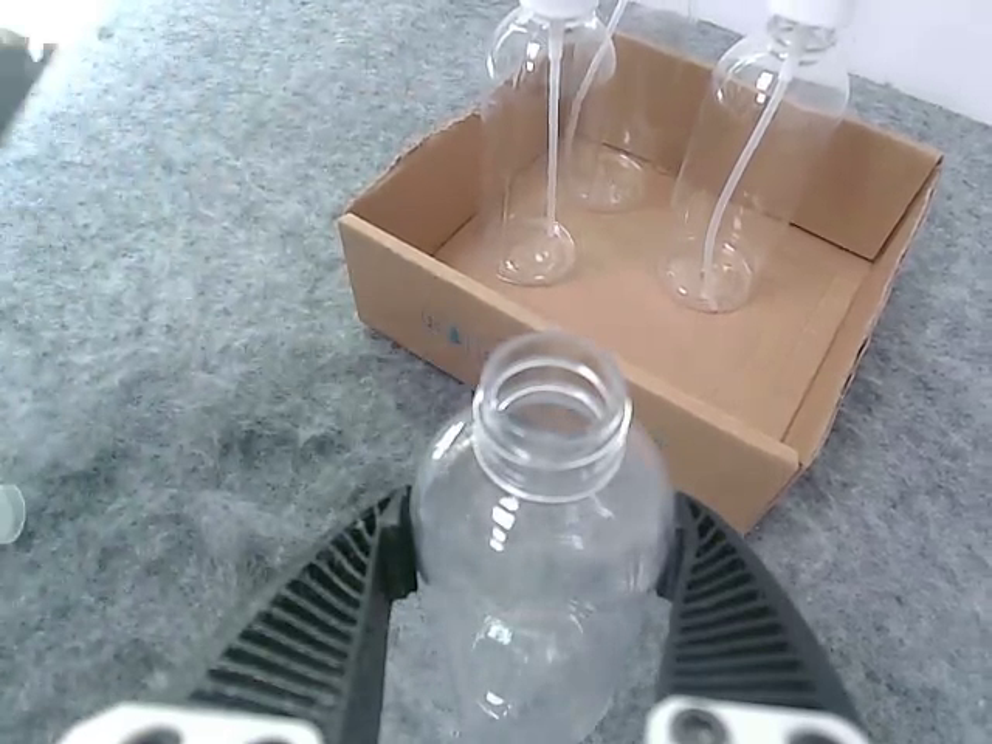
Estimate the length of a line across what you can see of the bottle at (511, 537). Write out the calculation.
Actual size: about 4.2 cm
Edge pixels: (414, 537), (671, 537)
Size in pixels = 671 - 414 = 257 px
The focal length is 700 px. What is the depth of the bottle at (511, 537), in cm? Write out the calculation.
Depth = focal length * actual size / size in pixels = 700 * 4.2 / 257 = 11.4 cm
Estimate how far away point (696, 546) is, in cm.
11.0
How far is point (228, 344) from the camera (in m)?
0.26
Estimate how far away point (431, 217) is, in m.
0.28
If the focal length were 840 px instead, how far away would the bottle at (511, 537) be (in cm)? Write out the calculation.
Depth = focal length * actual size / size in pixels = 840 * 4.2 / 257 = 13.7 cm
